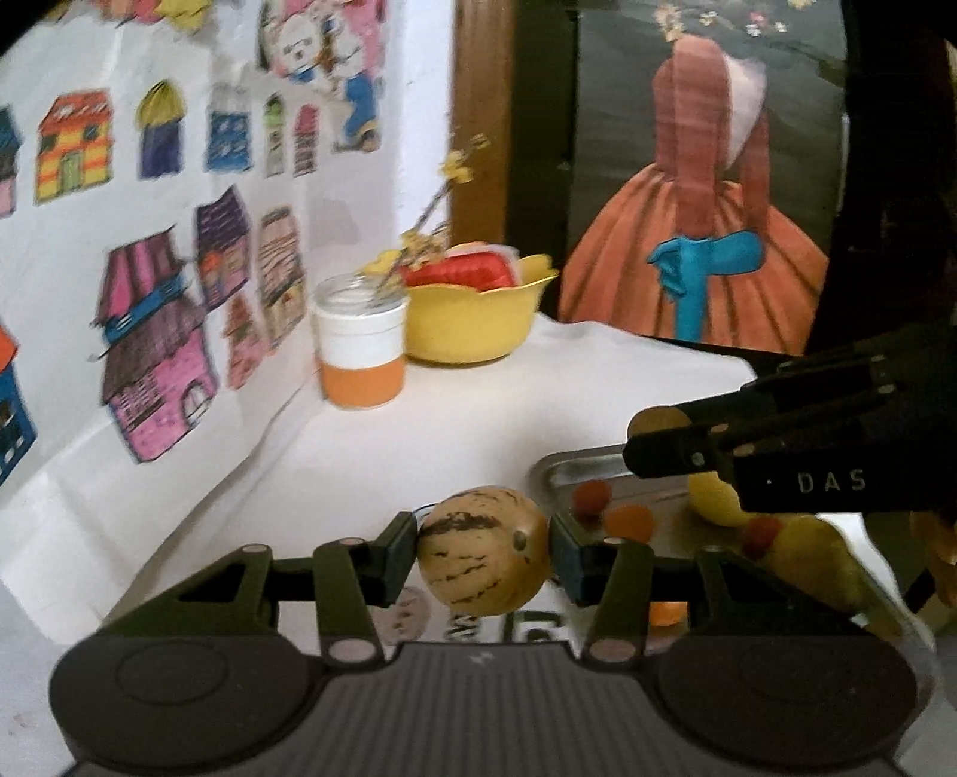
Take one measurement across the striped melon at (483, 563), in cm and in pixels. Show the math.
Actual size ≈ 4.5 cm
Edge pixels: (480, 487), (486, 616)
Apparent size = √((486 − 480)² + (616 − 487)²) = 129 px
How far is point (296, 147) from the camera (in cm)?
28.3
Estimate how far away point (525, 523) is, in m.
0.146
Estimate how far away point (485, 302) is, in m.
0.404
